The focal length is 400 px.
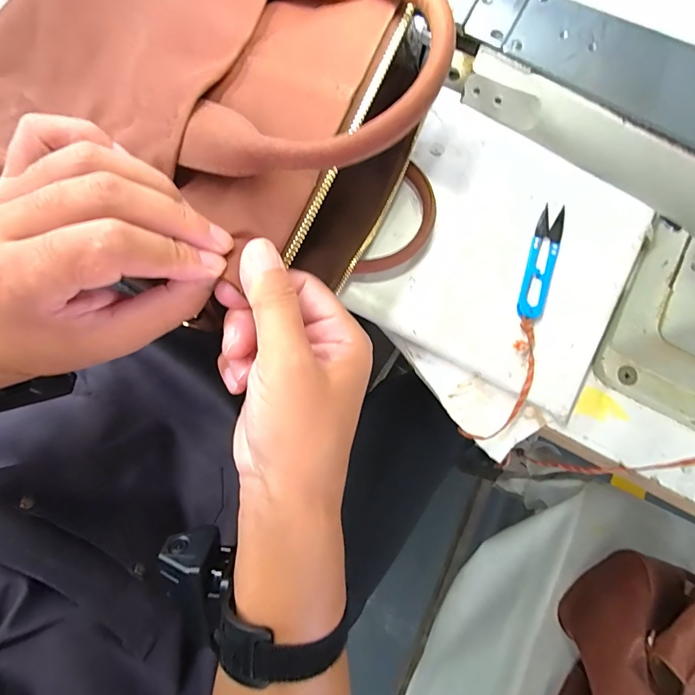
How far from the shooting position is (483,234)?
1.062 ft

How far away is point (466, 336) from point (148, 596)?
1.041 feet

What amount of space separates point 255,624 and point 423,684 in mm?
634

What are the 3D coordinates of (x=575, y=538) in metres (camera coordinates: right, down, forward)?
(0.280, 0.233, 0.488)

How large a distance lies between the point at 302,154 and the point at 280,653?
24.3 cm

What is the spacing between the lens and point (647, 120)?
19.3cm

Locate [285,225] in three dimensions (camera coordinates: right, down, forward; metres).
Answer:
(-0.032, -0.062, 0.203)

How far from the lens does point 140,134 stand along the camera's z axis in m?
0.21

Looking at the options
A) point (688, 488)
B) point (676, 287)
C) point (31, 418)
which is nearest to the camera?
point (676, 287)

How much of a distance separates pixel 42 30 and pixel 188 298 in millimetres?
181

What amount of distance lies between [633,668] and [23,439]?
0.61 metres

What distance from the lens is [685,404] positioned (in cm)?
30.9

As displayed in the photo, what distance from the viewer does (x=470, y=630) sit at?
60.4 centimetres

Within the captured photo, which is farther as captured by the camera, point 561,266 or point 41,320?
point 561,266

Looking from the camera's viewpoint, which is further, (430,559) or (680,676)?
(430,559)

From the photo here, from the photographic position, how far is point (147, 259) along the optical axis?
0.16m

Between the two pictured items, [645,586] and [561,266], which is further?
[645,586]

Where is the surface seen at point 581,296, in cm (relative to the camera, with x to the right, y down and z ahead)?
(18.4, -4.0, 31.3)

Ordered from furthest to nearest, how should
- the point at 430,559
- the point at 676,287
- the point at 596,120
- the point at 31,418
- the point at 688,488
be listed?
the point at 430,559
the point at 31,418
the point at 688,488
the point at 676,287
the point at 596,120

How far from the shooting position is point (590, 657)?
0.40 m

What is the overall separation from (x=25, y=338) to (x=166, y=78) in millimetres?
149

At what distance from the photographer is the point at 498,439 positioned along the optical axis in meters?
0.32

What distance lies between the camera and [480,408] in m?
0.32
